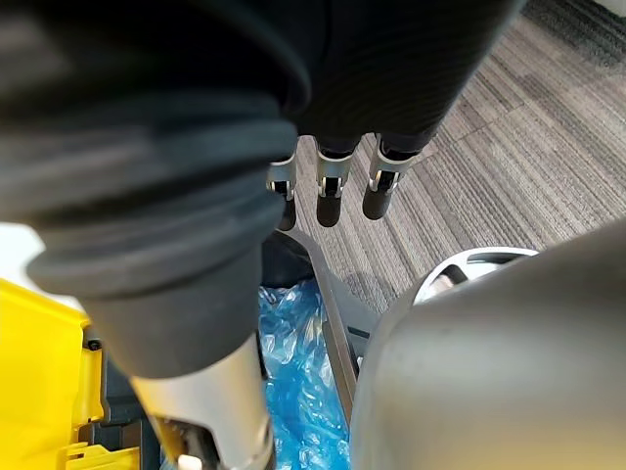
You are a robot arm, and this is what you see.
What's the z-distance of the surface at column 545, row 21 from the camera?
Answer: 603 mm.
Distance to the surface at column 578, row 42 exceeds distance to the surface at column 350, row 325 by how much?
Answer: 321 mm.
Distance of the surface at column 318, row 274 from the lens?
Answer: 256 mm.
Which one is closer to the lens, the surface at column 101, row 399 or the surface at column 158, row 209, in this image?
Answer: The surface at column 158, row 209.
Does the surface at column 541, row 330 lie beyond 31 mm of the camera? Answer yes or no.
Answer: Yes.
Could you tell me how far apart the surface at column 350, row 325 and the surface at column 578, row 42 really are?
Answer: 758 mm.
